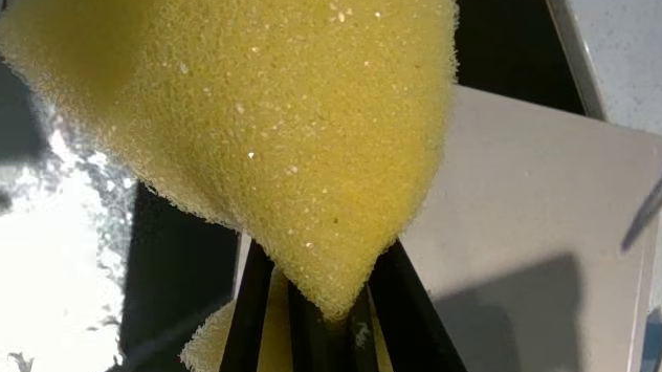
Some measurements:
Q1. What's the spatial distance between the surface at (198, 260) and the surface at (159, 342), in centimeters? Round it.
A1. around 8 cm

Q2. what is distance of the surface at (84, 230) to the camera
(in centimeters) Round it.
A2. around 55 cm

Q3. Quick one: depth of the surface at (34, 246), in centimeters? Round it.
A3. around 53 cm

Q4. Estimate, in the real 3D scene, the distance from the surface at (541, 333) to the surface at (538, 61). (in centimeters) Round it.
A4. around 22 cm

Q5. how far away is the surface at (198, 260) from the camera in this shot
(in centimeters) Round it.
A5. around 59 cm

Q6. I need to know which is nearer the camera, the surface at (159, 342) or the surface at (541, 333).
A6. the surface at (541, 333)

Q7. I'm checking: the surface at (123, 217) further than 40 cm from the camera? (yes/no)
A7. yes

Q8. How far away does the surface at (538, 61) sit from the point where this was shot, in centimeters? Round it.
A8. around 55 cm

